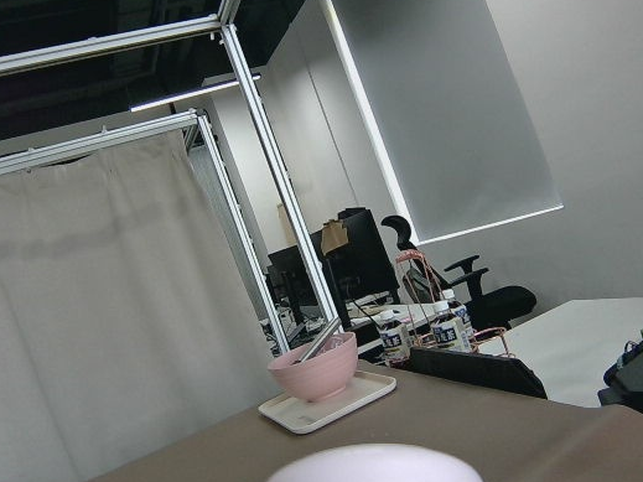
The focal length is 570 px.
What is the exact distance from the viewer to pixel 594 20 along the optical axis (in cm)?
263.3

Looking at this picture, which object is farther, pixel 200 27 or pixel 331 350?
pixel 200 27

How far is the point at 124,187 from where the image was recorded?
191.5 cm

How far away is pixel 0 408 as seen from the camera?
1690mm

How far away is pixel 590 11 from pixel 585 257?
124.4 centimetres

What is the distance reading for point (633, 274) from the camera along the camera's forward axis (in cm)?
283.2

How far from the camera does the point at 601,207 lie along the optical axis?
289.6cm

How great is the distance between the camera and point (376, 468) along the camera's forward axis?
0.114 m

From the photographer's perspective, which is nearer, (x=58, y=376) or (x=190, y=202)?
(x=58, y=376)

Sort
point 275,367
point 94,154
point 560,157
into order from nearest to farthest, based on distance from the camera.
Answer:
point 275,367
point 94,154
point 560,157

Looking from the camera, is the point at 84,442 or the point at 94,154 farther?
the point at 94,154

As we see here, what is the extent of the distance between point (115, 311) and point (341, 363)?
3.202 ft

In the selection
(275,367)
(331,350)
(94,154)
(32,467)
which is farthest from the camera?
(94,154)

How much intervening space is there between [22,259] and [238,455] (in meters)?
1.133

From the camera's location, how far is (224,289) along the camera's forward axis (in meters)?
1.961

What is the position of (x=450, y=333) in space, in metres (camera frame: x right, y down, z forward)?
(0.250, 0.180, 1.109)

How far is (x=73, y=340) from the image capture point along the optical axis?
1.786 metres

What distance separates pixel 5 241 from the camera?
177.0 cm

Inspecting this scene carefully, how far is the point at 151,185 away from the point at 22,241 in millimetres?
430

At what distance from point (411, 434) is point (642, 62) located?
92.29 inches

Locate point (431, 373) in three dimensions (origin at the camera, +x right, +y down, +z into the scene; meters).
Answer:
(0.206, 0.248, 1.070)

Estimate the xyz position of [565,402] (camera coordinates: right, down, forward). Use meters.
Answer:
(0.421, 0.278, 0.986)

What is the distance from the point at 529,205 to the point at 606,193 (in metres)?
0.566
